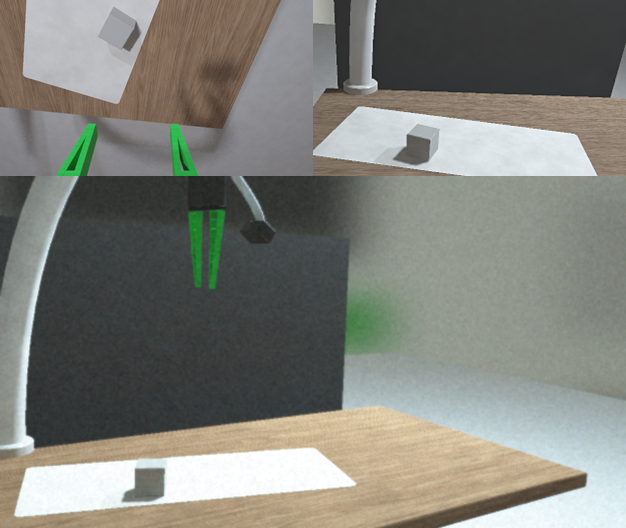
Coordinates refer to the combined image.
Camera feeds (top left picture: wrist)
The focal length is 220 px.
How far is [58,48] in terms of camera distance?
44.5cm

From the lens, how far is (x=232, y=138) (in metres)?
1.537

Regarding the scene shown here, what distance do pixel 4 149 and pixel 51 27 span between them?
5.252 feet

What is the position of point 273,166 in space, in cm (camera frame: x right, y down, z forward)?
(93.8, 63.1, 172.9)

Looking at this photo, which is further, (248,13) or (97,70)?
(97,70)

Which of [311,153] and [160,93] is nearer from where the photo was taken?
[160,93]

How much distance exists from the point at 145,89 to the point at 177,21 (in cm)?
17.5

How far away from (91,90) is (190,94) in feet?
0.780

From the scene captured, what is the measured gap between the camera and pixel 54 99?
524mm

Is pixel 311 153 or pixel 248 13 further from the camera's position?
pixel 311 153

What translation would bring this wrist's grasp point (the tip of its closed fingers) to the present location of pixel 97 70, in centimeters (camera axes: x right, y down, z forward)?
(-11.9, -6.0, 36.6)

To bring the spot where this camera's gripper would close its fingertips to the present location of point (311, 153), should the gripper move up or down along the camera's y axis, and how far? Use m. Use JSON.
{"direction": "down", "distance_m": 0.474}

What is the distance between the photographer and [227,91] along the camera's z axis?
20.19 inches

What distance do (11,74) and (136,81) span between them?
10.97 inches

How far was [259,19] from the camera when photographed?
412mm

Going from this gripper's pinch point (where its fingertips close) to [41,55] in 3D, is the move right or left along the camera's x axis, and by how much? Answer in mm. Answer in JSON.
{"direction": "left", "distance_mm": 232}

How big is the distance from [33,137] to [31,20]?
135.9 cm

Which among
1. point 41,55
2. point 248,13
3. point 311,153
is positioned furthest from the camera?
point 311,153

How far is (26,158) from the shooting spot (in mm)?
1662

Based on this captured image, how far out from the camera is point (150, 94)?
0.517 meters

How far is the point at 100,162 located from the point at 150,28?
4.966 ft

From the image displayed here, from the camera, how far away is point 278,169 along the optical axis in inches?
68.85

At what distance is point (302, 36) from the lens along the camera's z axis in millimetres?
1087

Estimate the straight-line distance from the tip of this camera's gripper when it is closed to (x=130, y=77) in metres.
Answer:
0.383

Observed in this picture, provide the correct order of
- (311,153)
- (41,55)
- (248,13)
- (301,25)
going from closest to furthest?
(248,13)
(41,55)
(301,25)
(311,153)

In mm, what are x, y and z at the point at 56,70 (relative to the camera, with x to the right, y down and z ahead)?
(-221, -40, 476)

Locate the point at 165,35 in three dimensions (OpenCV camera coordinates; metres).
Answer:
(0.018, -0.105, 0.430)
